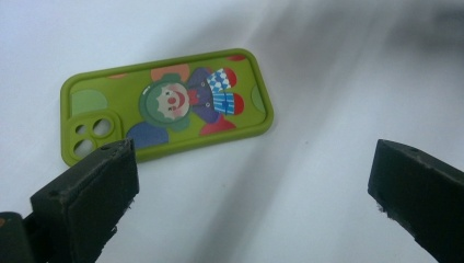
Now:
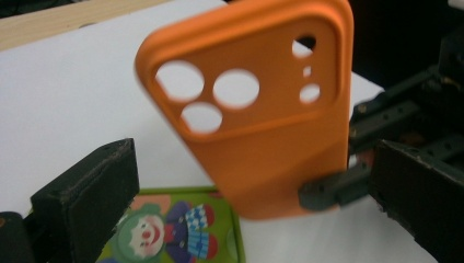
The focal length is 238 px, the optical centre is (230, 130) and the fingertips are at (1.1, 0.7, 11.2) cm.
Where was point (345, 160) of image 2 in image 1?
out of view
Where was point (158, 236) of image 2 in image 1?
[183, 100]
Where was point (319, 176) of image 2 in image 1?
out of view
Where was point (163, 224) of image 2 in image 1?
[186, 89]
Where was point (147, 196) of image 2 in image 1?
[164, 67]
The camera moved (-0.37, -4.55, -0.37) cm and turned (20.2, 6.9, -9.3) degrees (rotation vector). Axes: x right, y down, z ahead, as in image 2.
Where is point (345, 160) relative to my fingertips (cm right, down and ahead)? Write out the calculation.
Same point in image 1: out of view, so can't triangulate
Depth by eye ~ 12.3 cm
Right of the camera = (x - centre x) * depth / focal length = (345 - 230) * 12.3 / 238 = 5.9 cm
Down from the camera = (y - centre y) * depth / focal length = (160 - 130) * 12.3 / 238 = 1.6 cm
Offset = (right, down, depth) - fingertips = (5.9, 1.6, 12.3) - (1.1, 0.7, 11.2) = (4.8, 0.9, 1.1) cm
If I closed now, would that point be between the fingertips? maybe
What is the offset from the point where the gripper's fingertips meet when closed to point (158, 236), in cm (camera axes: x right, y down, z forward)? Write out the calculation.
Same point in image 1: (183, 100)
Lens distortion: small
Without the rotation = (183, 100) rotated by (-20.2, -6.9, 9.3) degrees = (150, 175)
Shift in y = 175 - 236 = -61 px
Pixels from centre = 175 - 130 = 45 px
Depth = (focal length * move down - pixels from centre * move ahead) / shift = (238 * (-4.55) - 45 * (-0.37)) / (-61) = (-1082.9 - (-16.65)) / (-61) = -1066.25 / (-61) = 17.5 cm
Right of the camera = (x - centre x) * depth / focal length = (158 - 230) * 17.5 / 238 = -5.3 cm
Down from the camera = (y - centre y) * depth / focal length = (236 - 130) * 17.5 / 238 = 7.8 cm
Offset = (right, down, depth) - fingertips = (-5.3, 7.8, 17.5) - (1.1, 0.7, 11.2) = (-6.4, 7.1, 6.3) cm
If I closed now, would that point be between the fingertips? no
